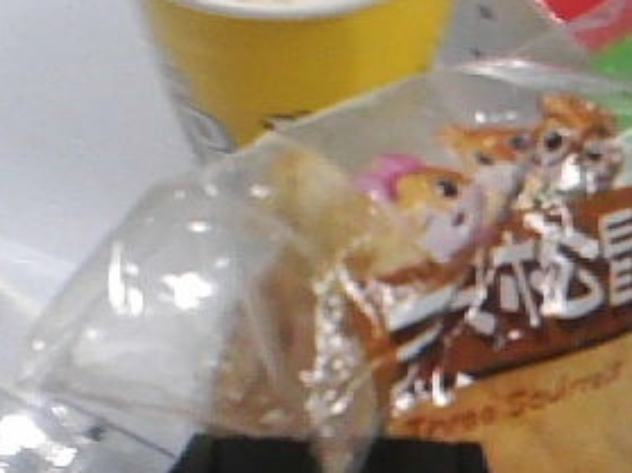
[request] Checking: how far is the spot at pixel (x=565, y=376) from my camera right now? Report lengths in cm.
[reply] About 13.9 centimetres from the camera.
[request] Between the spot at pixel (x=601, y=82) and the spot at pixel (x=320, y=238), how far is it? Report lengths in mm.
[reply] That's roughly 48 millimetres.
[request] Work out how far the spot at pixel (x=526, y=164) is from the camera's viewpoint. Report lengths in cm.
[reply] I'd estimate 13.9 centimetres.
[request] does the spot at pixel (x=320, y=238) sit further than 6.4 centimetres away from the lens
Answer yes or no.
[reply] Yes
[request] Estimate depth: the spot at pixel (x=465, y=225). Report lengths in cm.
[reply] The spot at pixel (x=465, y=225) sits about 13.3 centimetres away.
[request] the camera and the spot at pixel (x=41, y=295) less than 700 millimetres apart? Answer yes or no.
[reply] Yes
